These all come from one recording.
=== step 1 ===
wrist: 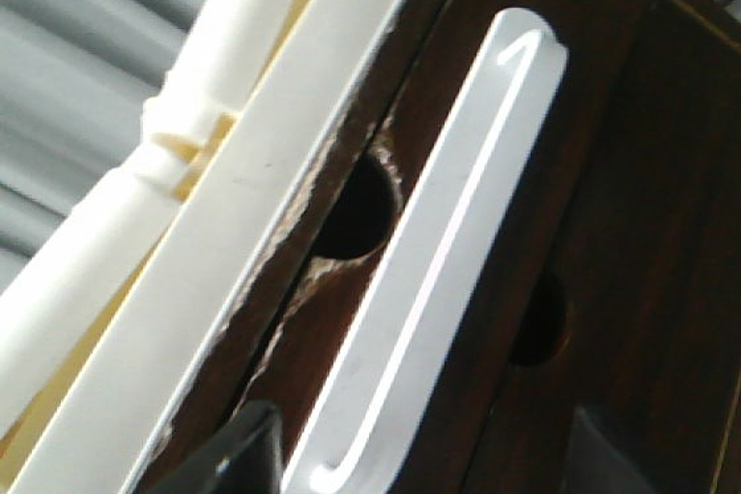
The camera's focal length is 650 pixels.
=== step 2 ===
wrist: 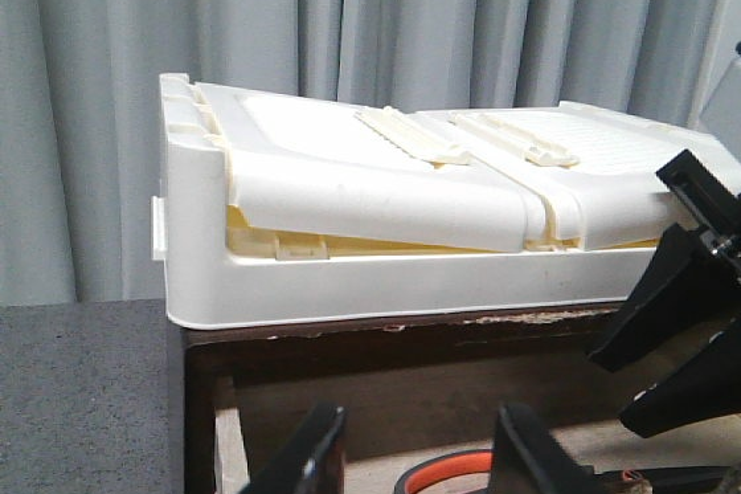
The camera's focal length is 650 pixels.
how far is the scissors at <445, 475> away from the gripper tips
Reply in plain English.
About 20 centimeters straight-line.
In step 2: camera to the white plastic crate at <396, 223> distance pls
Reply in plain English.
It's about 27 centimeters away.
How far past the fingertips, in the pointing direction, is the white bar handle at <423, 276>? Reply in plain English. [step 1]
Approximately 9 centimeters.
